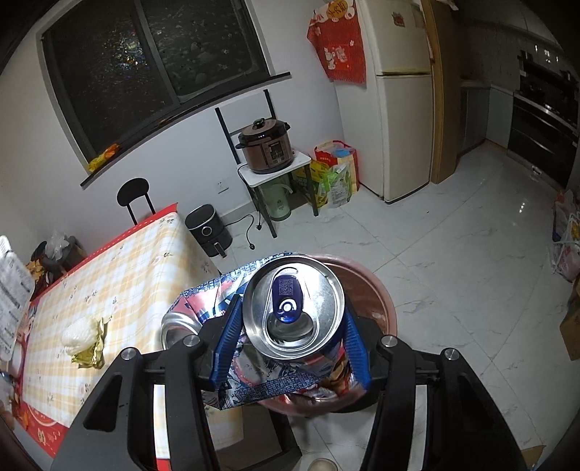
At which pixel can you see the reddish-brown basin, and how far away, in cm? (377, 301), 31.1 cm
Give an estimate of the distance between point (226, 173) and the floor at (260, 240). ~52.9 cm
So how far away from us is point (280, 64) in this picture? ~112.8 cm
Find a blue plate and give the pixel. blue plate not found
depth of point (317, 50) ~108.3 cm
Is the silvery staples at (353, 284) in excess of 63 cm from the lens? silvery staples not visible
